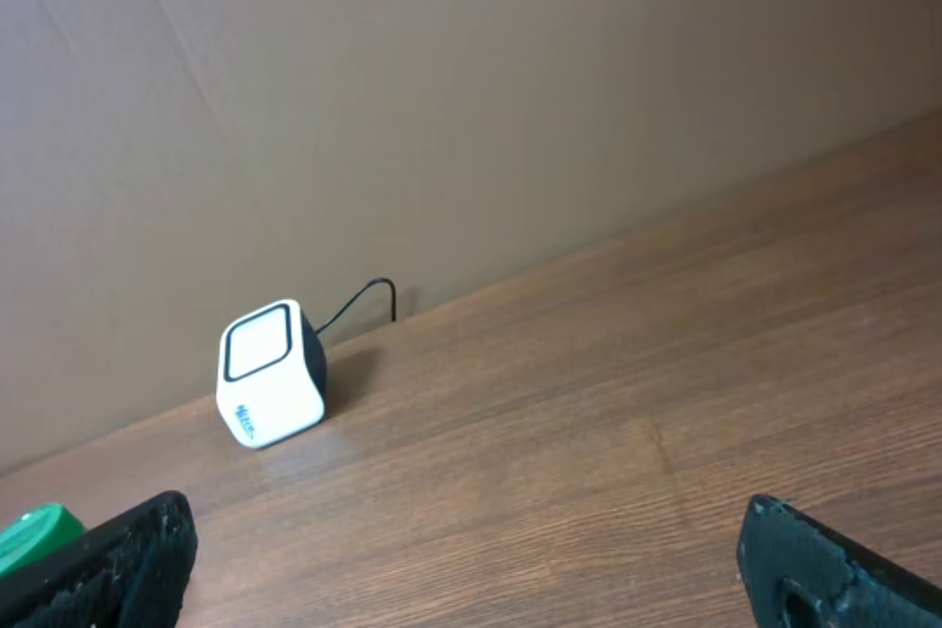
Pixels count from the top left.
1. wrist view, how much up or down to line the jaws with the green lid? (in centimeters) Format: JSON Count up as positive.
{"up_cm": -21.5}
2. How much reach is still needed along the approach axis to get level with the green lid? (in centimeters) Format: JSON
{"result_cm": 20.8}
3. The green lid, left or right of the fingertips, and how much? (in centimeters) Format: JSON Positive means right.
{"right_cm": -28.3}
